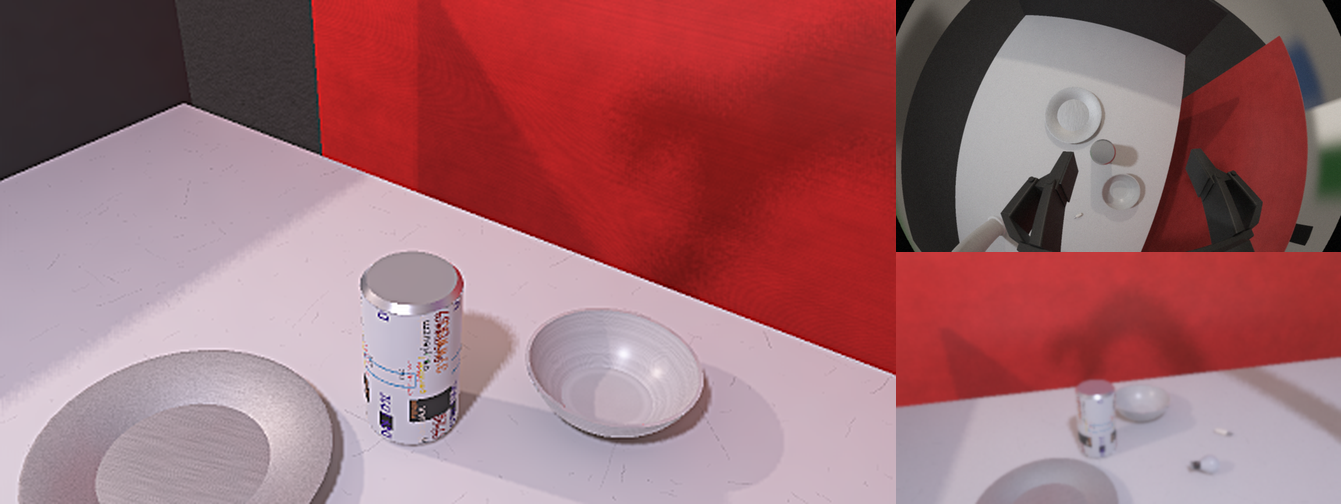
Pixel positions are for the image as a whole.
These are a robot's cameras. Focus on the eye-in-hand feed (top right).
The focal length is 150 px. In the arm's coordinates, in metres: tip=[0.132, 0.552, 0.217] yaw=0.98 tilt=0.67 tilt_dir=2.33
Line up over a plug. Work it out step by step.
Plug: at (1078, 215)
Where the gripper would land if lowered straight down: (1108, 155)
Error right in the image ~ -0.095 m
Error up in the image ~ -0.212 m
Image right, in the arm's axes = (cos(yaw), sin(yaw)) = (cos(0.98), sin(0.98)) = (0.557, 0.830)
Image up, in the arm's axes = (-sin(yaw), cos(yaw)) = (-0.830, 0.557)
Move = error right * image right + error up * image up = -0.095 * (0.557, 0.830) + (-0.212) * (-0.830, 0.557) = (0.123, -0.197) m
Target = tip + move = (0.132, 0.552) + (0.123, -0.197) = (0.255, 0.355) m
Length of the move = sqrt(0.123**2 + (-0.197)**2) = 0.232 m
Lined up to begin with (within 0.02 m)? 0.232 >= 0.02, so no
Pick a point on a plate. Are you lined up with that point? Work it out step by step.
Plate: at (1073, 115)
Where the gripper would land if lowered straight down: (1108, 155)
Error right in the image ~ -0.110 m
Error up in the image ~ 0.130 m
Image right, in the arm's axes = (cos(yaw), sin(yaw)) = (cos(0.98), sin(0.98)) = (0.557, 0.830)
Image up, in the arm's axes = (-sin(yaw), cos(yaw)) = (-0.830, 0.557)
Move = error right * image right + error up * image up = -0.110 * (0.557, 0.830) + 0.130 * (-0.830, 0.557) = (-0.169, -0.019) m
Target = tip + move = (0.132, 0.552) + (-0.169, -0.019) = (-0.037, 0.533) m
Length of the move = sqrt((-0.169)**2 + (-0.019)**2) = 0.170 m
Lined up (within 0.02 m)? 0.170 >= 0.02, so no
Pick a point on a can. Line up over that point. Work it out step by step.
Can: at (1103, 152)
Where the gripper would land if lowered straight down: (1108, 155)
Error right in the image ~ -0.013 m
Error up in the image ~ 0.008 m
Image right, in the arm's axes = (cos(yaw), sin(yaw)) = (cos(0.98), sin(0.98)) = (0.557, 0.830)
Image up, in the arm's axes = (-sin(yaw), cos(yaw)) = (-0.830, 0.557)
Move = error right * image right + error up * image up = -0.013 * (0.557, 0.830) + 0.008 * (-0.830, 0.557) = (-0.014, -0.006) m
Target = tip + move = (0.132, 0.552) + (-0.014, -0.006) = (0.118, 0.546) m
Length of the move = sqrt((-0.014)**2 + (-0.006)**2) = 0.015 m
Lined up to begin with (within 0.02 m)? 0.015 < 0.02, so yes
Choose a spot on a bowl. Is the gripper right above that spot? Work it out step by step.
Bowl: at (1121, 191)
Where the gripper would land if lowered straight down: (1108, 155)
Error right in the image ~ 0.051 m
Error up in the image ~ -0.130 m
Image right, in the arm's axes = (cos(yaw), sin(yaw)) = (cos(0.98), sin(0.98)) = (0.557, 0.830)
Image up, in the arm's axes = (-sin(yaw), cos(yaw)) = (-0.830, 0.557)
Move = error right * image right + error up * image up = 0.051 * (0.557, 0.830) + (-0.130) * (-0.830, 0.557) = (0.136, -0.030) m
Target = tip + move = (0.132, 0.552) + (0.136, -0.030) = (0.268, 0.522) m
Length of the move = sqrt(0.136**2 + (-0.030)**2) = 0.139 m
Lined up (within 0.02 m)? 0.139 >= 0.02, so no
